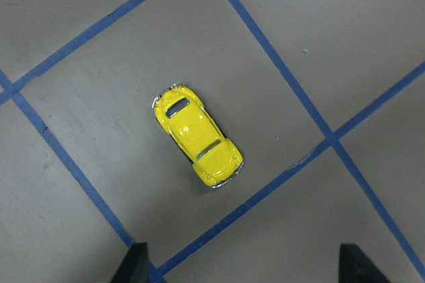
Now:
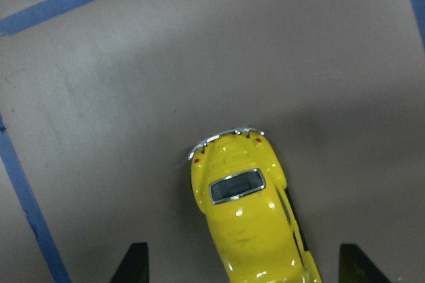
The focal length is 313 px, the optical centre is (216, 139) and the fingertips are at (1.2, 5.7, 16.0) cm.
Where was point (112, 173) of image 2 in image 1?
[114, 132]
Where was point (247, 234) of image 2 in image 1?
[188, 124]
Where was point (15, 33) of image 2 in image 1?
[41, 74]
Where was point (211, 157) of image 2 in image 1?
[162, 101]
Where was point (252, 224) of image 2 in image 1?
[189, 120]
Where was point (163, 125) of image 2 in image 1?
[133, 99]
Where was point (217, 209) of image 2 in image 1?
[171, 119]
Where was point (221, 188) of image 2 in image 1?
[170, 111]
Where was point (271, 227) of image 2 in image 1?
[198, 118]
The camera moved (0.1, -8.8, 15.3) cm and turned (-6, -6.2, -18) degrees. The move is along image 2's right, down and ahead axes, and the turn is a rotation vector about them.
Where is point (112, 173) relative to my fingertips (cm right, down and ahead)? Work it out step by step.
Match in image 1: (114, 132)
Lens distortion: small
With the camera's turn undone = (114, 132) rotated by (6, 6.2, 18) degrees = (161, 75)
Shift in y = 75 - 173 = -98 px
Pixels from centre = 75 - 139 = -64 px
Depth = (focal length · move down - pixels from centre · move ahead) / shift = (313 · (-8.8) - (-64) · 15.3) / (-98) = (-2754.4 - (-979.2)) / (-98) = -1775.2 / (-98) = 18.1 cm
Right of the camera = (x - centre x) · depth / focal length = (112 - 216) · 18.1 / 313 = -6.0 cm
Down from the camera = (y - centre y) · depth / focal length = (173 - 139) · 18.1 / 313 = 2.0 cm
From the fingertips = (right, down, depth) - fingertips = (-6.0, 2.0, 18.1) - (1.2, 5.7, 16.0) = (-7.2, -3.7, 2.1) cm
Would closing now pinch that exact spot? no
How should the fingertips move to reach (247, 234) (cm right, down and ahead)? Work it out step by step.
Match in image 1: (188, 124)
Lens distortion: small
With the camera's turn undone = (188, 124) rotated by (6, 6.2, 18) degrees = (232, 89)
Shift in y = 89 - 234 = -145 px
Pixels from centre = 89 - 139 = -50 px
Depth = (focal length · move down - pixels from centre · move ahead) / shift = (313 · (-8.8) - (-50) · 15.3) / (-145) = (-2754.4 - (-765)) / (-145) = -1989.4 / (-145) = 13.7 cm
Right of the camera = (x - centre x) · depth / focal length = (247 - 216) · 13.7 / 313 = 1.4 cm
Down from the camera = (y - centre y) · depth / focal length = (234 - 139) · 13.7 / 313 = 4.2 cm
From the fingertips = (right, down, depth) - fingertips = (1.4, 4.2, 13.7) - (1.2, 5.7, 16.0) = (0.2, -1.5, -2.3) cm
Would closing now pinch that exact spot? no
